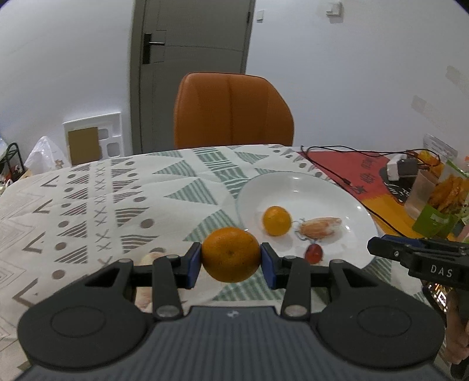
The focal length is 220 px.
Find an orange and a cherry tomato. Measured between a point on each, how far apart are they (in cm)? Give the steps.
Orange: at (230, 253), depth ≈ 12.8 cm
Cherry tomato: at (314, 253), depth ≈ 23.2 cm
Gap across the image ≈ 10.0 cm
Depth gap = 23.2 − 12.8 = 10.4 cm
Straight-line distance = √(gap across the image² + depth gap²) = √(10.0² + 10.4²) = 14.4 cm
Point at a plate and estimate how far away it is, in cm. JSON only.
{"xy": [307, 188], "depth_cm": 34.5}
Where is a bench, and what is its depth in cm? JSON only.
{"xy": [117, 188], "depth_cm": 32.5}
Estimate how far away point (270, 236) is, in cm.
27.6
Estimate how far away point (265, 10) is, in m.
1.13
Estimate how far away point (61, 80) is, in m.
0.99
